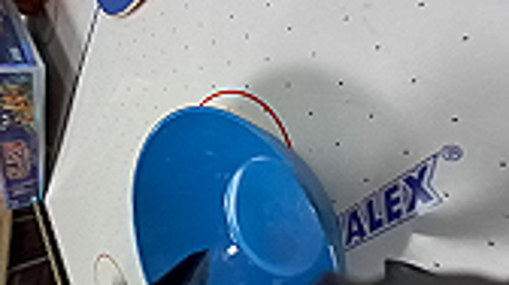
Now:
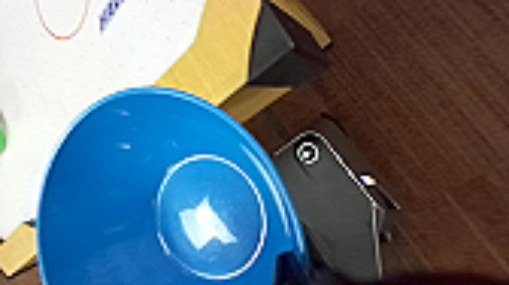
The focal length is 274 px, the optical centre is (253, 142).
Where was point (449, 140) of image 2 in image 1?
out of view
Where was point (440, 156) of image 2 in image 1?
out of view
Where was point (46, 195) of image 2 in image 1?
moved
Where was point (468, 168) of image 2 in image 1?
out of view
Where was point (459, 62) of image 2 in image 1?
out of view
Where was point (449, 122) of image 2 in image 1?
out of view
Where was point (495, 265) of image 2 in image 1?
out of view
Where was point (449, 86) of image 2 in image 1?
out of view
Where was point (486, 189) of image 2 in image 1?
out of view
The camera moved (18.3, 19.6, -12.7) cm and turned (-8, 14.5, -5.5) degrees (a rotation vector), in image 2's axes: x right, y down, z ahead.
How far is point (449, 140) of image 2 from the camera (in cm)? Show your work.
Same point in image 1: out of view, so can't triangulate
Estimated depth ≈ 81.4 cm
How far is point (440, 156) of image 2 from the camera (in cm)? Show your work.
Same point in image 1: out of view, so can't triangulate
Estimated depth ≈ 83.1 cm
